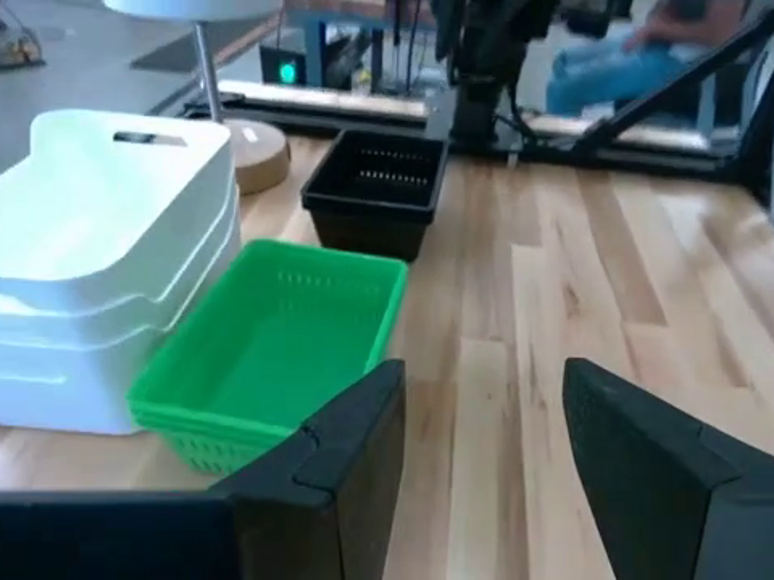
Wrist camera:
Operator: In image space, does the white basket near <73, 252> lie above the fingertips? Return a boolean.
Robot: True
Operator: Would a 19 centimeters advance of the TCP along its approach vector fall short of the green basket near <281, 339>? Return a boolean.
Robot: True
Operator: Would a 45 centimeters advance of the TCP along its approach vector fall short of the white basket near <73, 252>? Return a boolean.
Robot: False
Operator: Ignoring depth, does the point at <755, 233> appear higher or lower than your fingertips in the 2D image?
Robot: Higher
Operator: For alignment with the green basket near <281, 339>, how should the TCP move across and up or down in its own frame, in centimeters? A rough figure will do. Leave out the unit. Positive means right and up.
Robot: (-13, -11)
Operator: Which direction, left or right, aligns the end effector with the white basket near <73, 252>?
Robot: left
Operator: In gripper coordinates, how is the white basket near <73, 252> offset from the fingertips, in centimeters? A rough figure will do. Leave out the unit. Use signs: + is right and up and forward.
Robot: (-29, -5, 28)
